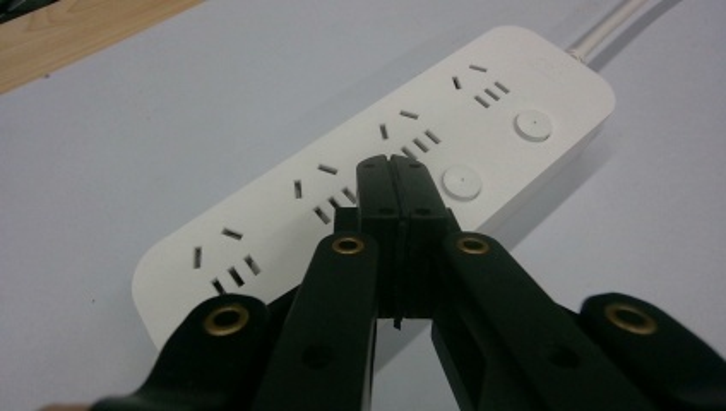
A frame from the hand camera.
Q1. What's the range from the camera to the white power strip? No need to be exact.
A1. 16 centimetres

